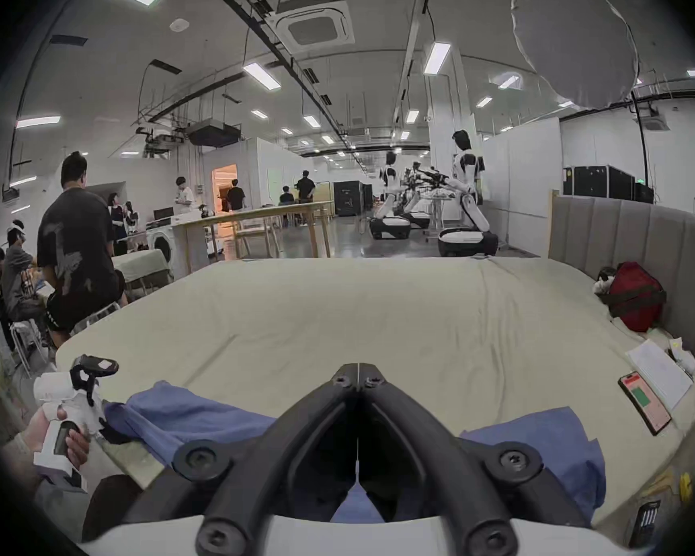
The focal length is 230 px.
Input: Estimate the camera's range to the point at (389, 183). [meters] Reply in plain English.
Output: Along the camera's viewing axis, the point at (389, 183) is 3.541 m out.
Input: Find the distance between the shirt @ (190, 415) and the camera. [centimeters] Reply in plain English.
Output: Relative to the camera, the shirt @ (190, 415) sits at a depth of 26.2 cm.
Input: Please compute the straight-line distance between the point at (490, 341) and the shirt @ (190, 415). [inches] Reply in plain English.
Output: The shirt @ (190, 415) lies at a distance from the point at (490, 341) of about 22.9 in.
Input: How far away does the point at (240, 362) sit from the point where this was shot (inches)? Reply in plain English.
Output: Measured from the camera, the point at (240, 362) is 16.5 in away.
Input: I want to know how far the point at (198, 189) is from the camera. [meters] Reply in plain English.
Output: The z-distance from the camera to the point at (198, 189) is 6.377 m.
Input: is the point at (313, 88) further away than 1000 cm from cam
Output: no
